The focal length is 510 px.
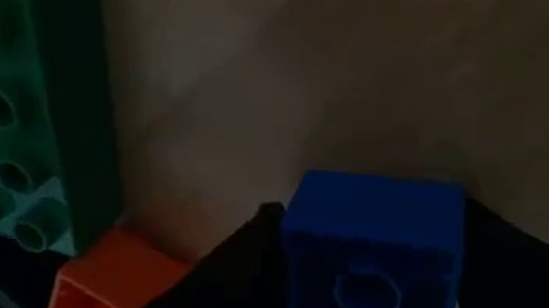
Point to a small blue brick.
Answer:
(372, 271)

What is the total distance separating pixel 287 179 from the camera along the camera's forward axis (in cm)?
11.6

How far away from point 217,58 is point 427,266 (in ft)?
0.190

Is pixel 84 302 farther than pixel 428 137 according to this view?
Yes

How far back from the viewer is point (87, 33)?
107 mm

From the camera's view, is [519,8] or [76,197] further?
[76,197]

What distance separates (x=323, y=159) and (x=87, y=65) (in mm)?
53

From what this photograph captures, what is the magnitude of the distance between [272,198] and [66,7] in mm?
59

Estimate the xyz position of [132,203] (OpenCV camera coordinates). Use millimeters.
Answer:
(-36, 13, 137)

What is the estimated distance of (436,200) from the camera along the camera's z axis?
9.6 cm

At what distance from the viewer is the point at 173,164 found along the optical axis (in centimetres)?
12.6

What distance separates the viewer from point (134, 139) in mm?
125

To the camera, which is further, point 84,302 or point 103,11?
point 84,302

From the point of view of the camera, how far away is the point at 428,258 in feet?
0.278

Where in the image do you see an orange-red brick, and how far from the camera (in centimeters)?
(112, 305), 12.0 centimeters

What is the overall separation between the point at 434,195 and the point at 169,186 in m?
0.066

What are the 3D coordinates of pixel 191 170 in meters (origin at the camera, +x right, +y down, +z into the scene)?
(-0.020, 0.004, 0.125)

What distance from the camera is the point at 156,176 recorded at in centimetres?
13.0

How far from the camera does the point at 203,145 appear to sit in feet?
0.392
